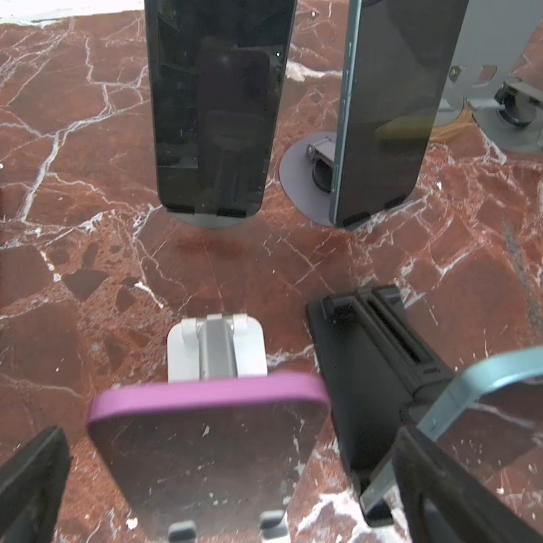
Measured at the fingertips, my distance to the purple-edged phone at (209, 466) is 3cm.
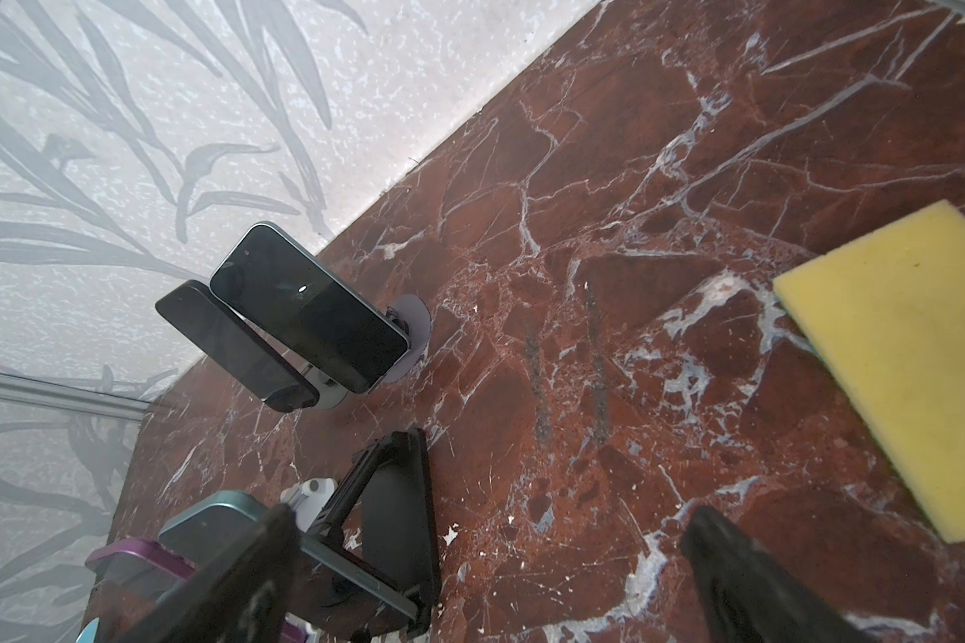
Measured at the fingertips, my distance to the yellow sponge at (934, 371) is 19cm.
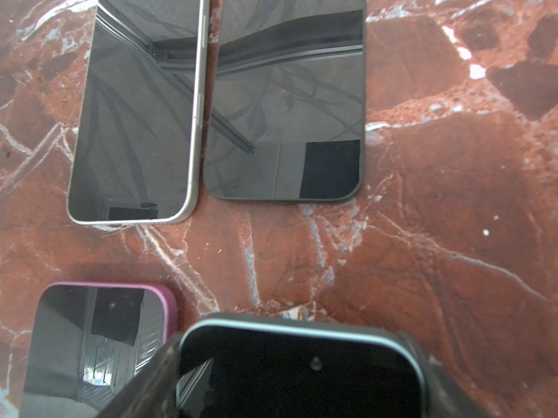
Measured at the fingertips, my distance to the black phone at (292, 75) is 10cm.
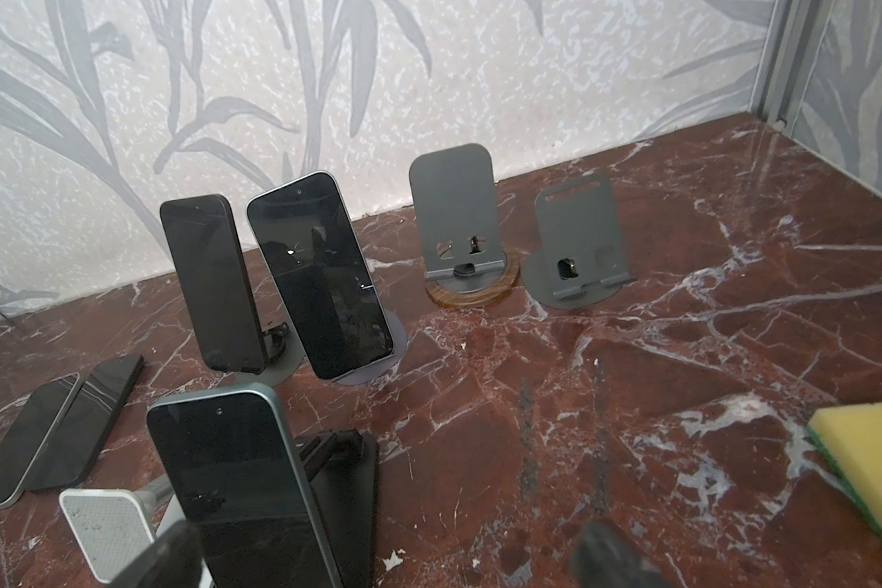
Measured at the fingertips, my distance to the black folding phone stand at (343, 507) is 21cm.
